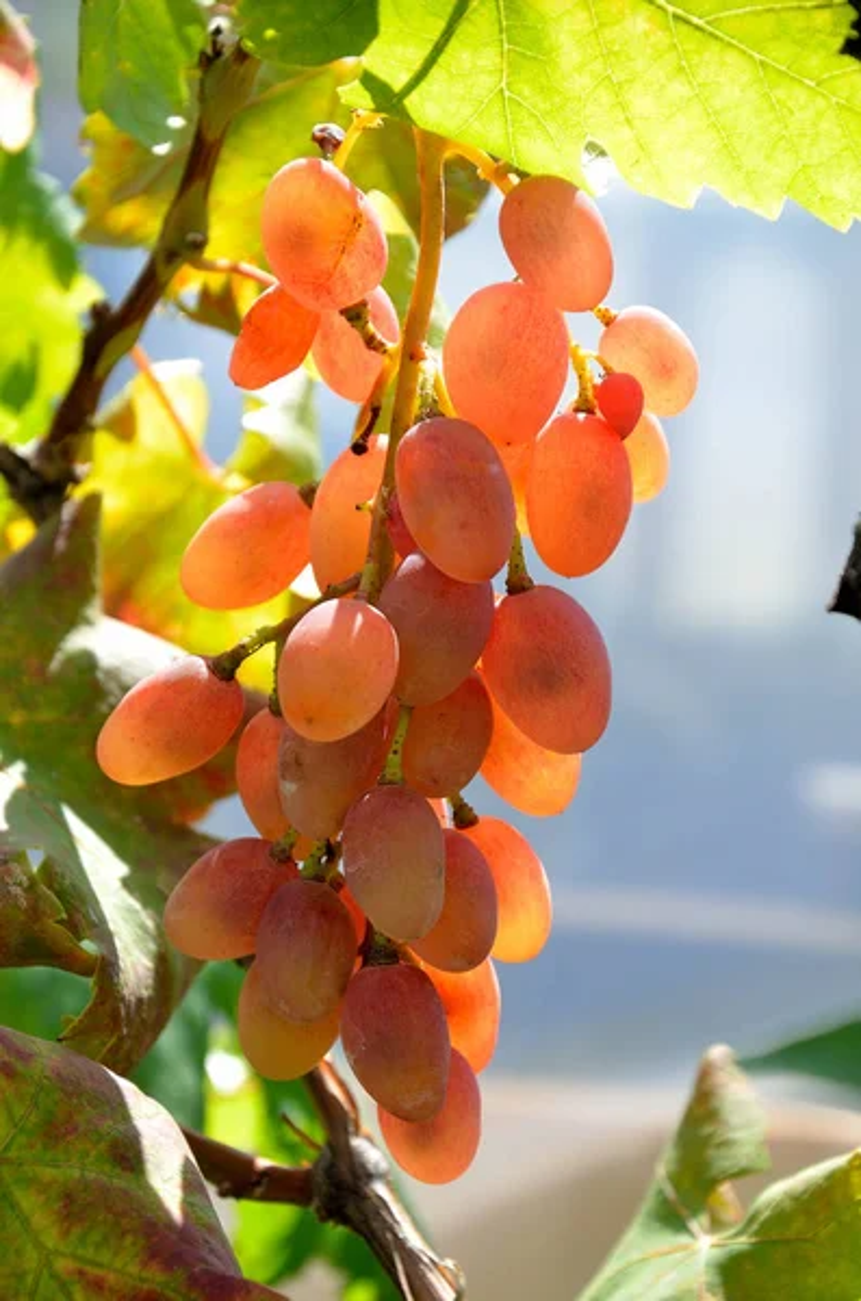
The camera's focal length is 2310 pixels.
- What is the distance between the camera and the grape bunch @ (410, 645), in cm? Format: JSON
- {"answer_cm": 35.0}
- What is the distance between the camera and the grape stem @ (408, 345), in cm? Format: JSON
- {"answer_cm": 37.4}
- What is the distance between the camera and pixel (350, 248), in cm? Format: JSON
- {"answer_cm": 36.5}
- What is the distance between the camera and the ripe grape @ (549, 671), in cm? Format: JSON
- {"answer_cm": 35.8}
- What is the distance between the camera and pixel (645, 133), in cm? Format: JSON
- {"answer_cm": 36.9}
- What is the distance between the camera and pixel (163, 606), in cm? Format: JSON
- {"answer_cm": 56.0}
